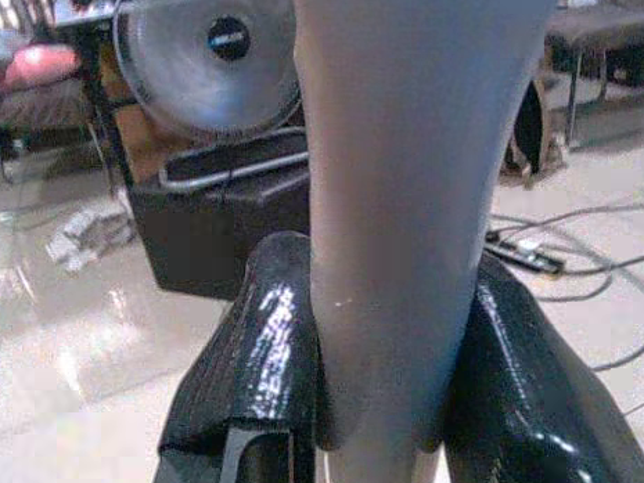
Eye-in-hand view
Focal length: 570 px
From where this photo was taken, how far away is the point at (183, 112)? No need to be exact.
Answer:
about 107 cm
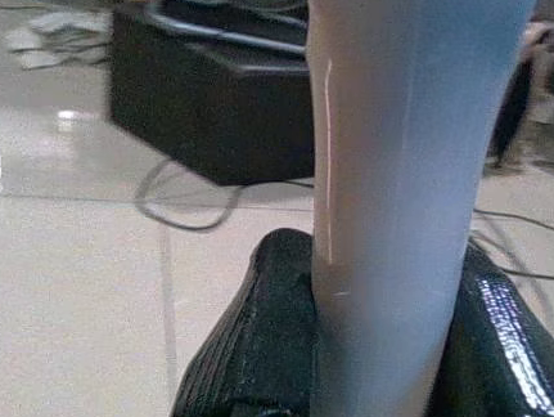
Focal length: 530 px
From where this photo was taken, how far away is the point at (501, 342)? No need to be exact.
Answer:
about 6 cm
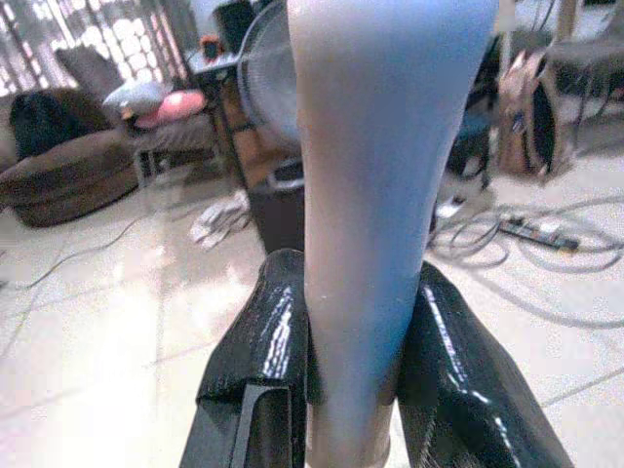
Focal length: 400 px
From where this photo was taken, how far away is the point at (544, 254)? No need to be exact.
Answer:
about 110 cm
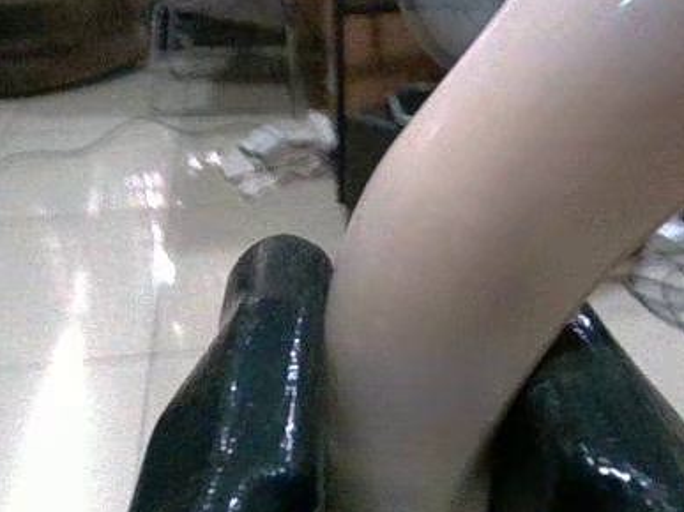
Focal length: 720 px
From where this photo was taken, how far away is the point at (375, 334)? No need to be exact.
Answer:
about 7 cm
